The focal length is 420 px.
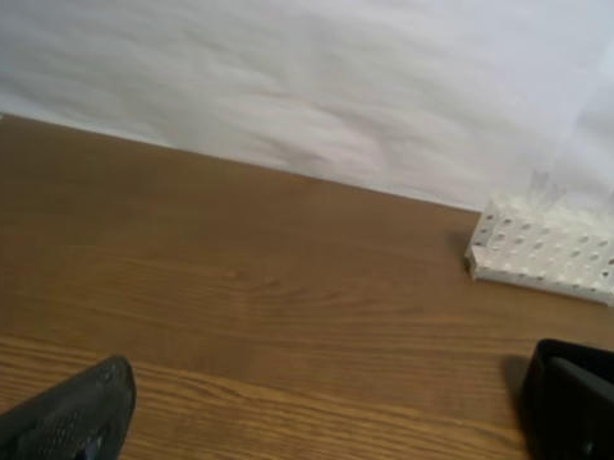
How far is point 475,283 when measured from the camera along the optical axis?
46.6 cm

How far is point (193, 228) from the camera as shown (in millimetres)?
471

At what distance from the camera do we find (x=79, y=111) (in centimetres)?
64.3

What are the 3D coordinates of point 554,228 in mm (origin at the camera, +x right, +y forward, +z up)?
(263, 422, 2)

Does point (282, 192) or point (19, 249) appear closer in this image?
point (19, 249)

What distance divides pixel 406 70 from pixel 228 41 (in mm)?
240

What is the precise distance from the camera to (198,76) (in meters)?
0.588

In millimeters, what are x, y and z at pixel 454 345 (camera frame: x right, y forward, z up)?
(137, 373, -107)

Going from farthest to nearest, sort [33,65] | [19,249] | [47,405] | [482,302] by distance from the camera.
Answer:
[33,65]
[482,302]
[19,249]
[47,405]

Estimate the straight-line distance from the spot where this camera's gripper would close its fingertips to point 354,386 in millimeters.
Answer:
242

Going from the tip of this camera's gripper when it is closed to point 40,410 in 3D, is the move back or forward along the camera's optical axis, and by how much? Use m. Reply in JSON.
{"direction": "back", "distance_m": 0.022}

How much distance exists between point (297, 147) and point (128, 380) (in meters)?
0.545

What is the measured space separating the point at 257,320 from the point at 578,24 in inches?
20.58

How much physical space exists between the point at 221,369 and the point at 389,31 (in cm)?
44.7

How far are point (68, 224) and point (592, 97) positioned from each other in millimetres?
659

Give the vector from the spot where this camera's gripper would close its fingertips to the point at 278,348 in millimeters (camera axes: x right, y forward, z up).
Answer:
(-29, 245, -61)

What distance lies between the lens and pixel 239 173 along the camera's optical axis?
2.010 ft

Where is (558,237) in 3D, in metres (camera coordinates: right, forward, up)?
(0.270, 0.426, -0.008)

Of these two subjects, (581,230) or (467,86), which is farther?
(467,86)

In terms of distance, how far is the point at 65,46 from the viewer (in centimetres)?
59.7

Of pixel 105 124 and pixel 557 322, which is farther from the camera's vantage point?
pixel 105 124

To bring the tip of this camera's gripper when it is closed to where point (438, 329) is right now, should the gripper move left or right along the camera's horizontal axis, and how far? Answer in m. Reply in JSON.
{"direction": "right", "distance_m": 0.120}

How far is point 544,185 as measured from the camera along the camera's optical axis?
1.937 feet

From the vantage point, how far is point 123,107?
630mm

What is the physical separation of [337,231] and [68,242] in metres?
0.287

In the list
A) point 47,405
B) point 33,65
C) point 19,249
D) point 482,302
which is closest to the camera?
point 47,405

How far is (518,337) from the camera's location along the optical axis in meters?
0.395
